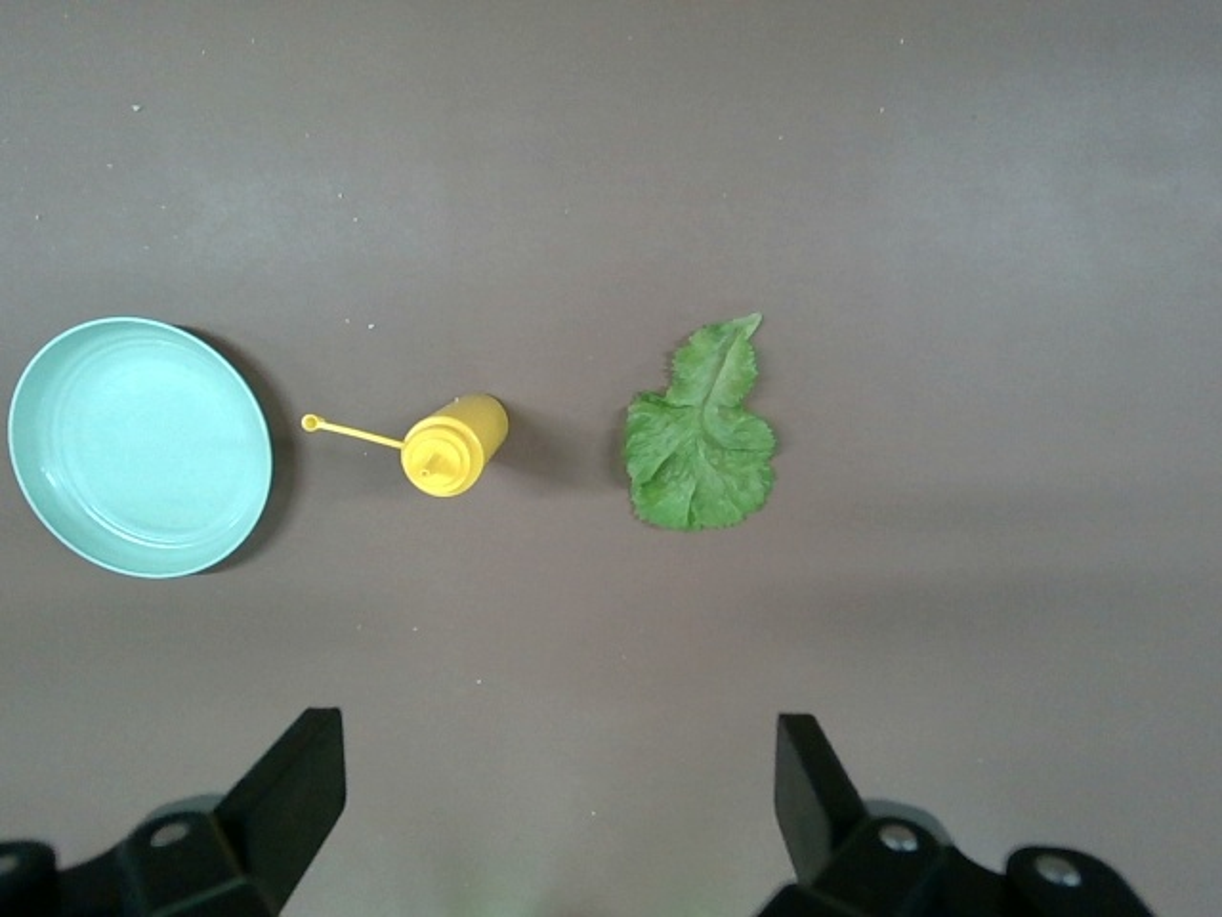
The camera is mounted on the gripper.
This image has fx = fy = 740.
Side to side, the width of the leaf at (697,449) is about ten centimetres.
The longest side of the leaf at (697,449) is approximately fourteen centimetres.
